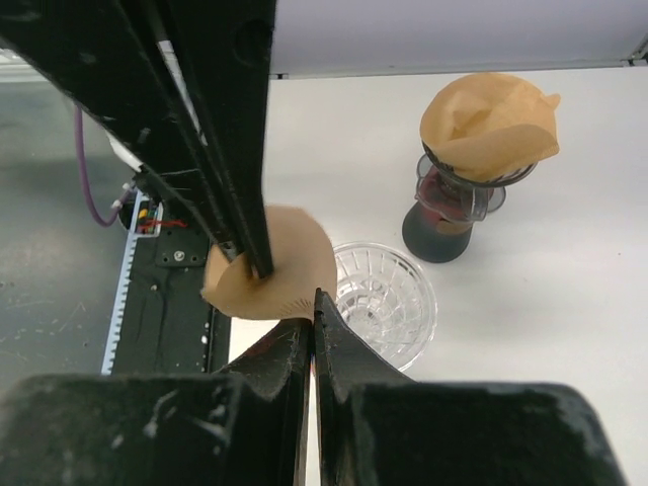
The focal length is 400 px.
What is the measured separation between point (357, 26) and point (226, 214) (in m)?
0.66

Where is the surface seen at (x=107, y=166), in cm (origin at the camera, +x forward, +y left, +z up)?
(61.3, 33.7, 12.4)

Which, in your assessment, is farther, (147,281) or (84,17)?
(147,281)

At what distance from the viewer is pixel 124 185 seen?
0.59 m

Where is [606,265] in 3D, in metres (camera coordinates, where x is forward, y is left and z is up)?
(0.518, -0.374, -0.026)

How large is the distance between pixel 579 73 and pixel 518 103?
417mm

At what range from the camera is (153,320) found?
1.670 ft

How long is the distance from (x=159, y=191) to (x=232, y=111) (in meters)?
0.43

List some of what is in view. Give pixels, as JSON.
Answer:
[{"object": "seated filter", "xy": [491, 122]}]

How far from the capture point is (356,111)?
63.8 centimetres

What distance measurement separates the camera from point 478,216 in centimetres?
34.4

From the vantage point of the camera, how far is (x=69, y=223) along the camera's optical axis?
573mm

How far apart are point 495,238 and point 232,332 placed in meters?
0.37

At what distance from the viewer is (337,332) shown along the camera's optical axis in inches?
4.01

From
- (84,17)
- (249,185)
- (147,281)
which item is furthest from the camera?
(147,281)

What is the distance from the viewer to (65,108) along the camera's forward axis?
663mm

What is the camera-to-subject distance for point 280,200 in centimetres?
57.8

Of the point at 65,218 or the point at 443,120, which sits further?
the point at 65,218
